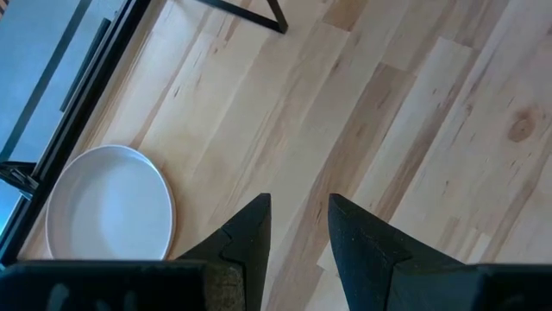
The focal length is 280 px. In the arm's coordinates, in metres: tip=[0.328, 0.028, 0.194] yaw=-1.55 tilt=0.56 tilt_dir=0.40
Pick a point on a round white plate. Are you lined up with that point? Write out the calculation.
Round white plate: at (109, 214)
Where the gripper would land: (330, 204)
Gap right in the picture: about -0.284 m
Gap up in the picture: about -0.012 m
Picture right, in the arm's axes = (cos(yaw), sin(yaw)) = (cos(-1.55), sin(-1.55)) = (0.021, -1.000)
Picture up, in the arm's axes = (-sin(yaw), cos(yaw)) = (1.000, 0.021)
Move = gap right * picture right + gap up * picture up = -0.284 * (0.021, -1.000) + (-0.012) * (1.000, 0.021) = (-0.018, 0.284) m
Target = tip + move = (0.328, 0.028) + (-0.018, 0.284) = (0.310, 0.312) m
Distance to move = sqrt((-0.018)^2 + 0.284^2) = 0.285 m
Lined up (within 0.02 m)? 0.285 >= 0.02, so no
